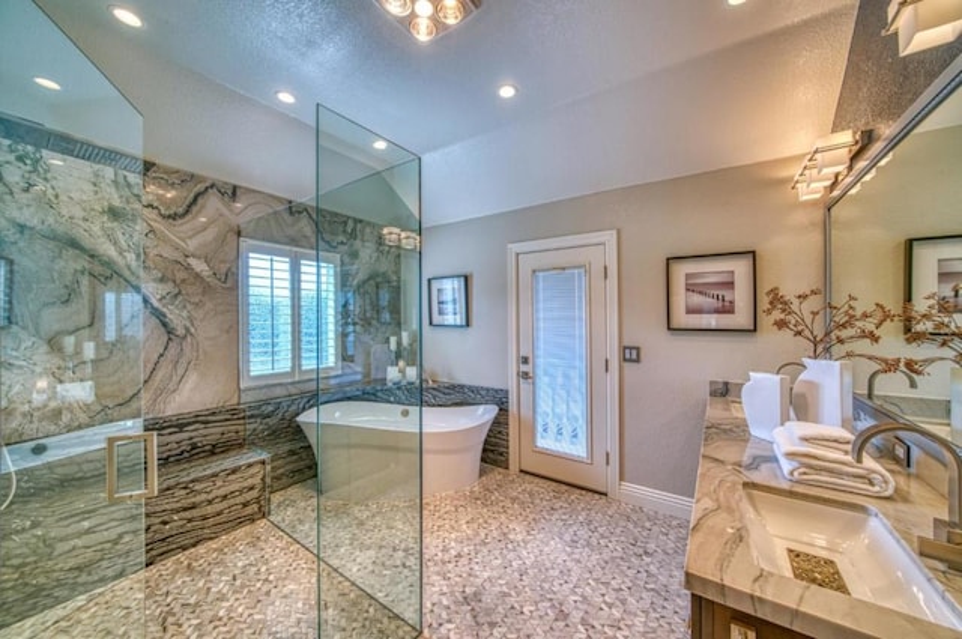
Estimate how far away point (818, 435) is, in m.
1.275
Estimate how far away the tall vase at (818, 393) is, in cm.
155.2
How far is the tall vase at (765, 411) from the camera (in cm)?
166.6
